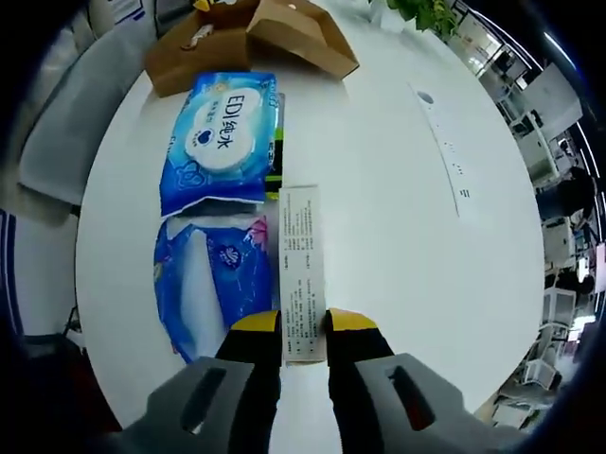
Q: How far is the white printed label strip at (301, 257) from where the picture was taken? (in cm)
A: 11.9 cm
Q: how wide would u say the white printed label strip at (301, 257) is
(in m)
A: 0.026 m
